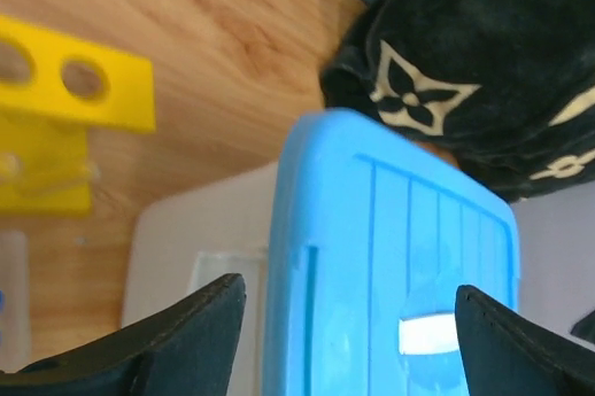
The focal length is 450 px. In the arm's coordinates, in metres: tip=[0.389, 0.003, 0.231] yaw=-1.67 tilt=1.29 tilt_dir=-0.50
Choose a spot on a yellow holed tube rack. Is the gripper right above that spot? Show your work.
Yellow holed tube rack: pixel (47, 85)
Spot straight below the gripper: (68, 298)
Error right in the picture ≈ -0.059 m
Error up in the picture ≈ 0.088 m
Picture right, in the arm's axes = (cos(yaw), sin(yaw)) = (cos(-1.67), sin(-1.67)) = (-0.099, -0.995)
Picture up, in the arm's axes = (-sin(yaw), cos(yaw)) = (0.995, -0.099)
Move = error right × picture right + error up × picture up = -0.059 × (-0.099, -0.995) + 0.088 × (0.995, -0.099) = (0.093, 0.050) m
Goal = tip + move = (0.389, 0.003) + (0.093, 0.050) = (0.482, 0.053) m
Distance to move = √(0.093² + 0.050²) = 0.106 m
Lined up (within 0.02 m)? 0.106 ≥ 0.02, so no
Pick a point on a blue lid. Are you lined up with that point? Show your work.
Blue lid: pixel (381, 228)
Spot straight below the gripper: (68, 298)
Error right in the picture ≈ 0.083 m
Error up in the picture ≈ 0.039 m
Picture right, in the arm's axes = (cos(yaw), sin(yaw)) = (cos(-1.67), sin(-1.67)) = (-0.099, -0.995)
Picture up, in the arm's axes = (-sin(yaw), cos(yaw)) = (0.995, -0.099)
Move = error right × picture right + error up × picture up = 0.083 × (-0.099, -0.995) + 0.039 × (0.995, -0.099) = (0.031, -0.086) m
Goal = tip + move = (0.389, 0.003) + (0.031, -0.086) = (0.420, -0.083) m
Distance to move = √(0.031² + (-0.086)²) = 0.091 m
Lined up (within 0.02 m)? 0.091 ≥ 0.02, so no
